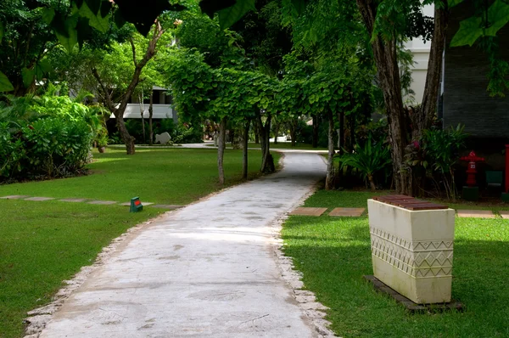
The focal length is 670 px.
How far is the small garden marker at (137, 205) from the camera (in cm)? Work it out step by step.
Edge pixels: (136, 196), (136, 212)
Real size across the view ≈ 31.6 cm
Size in the image = 212 - 196 = 16 px
Distance = focal length × real size / size in the image = 670 × 31.6 / 16 = 1323.2 cm
